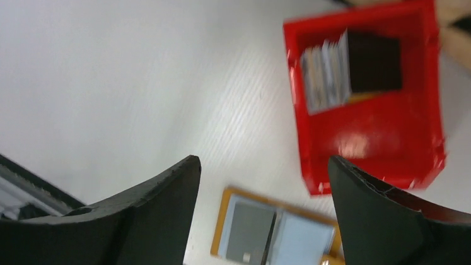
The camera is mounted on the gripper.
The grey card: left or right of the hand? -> Easy: left.
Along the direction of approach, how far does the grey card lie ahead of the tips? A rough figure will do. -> About 5 centimetres, forward only.
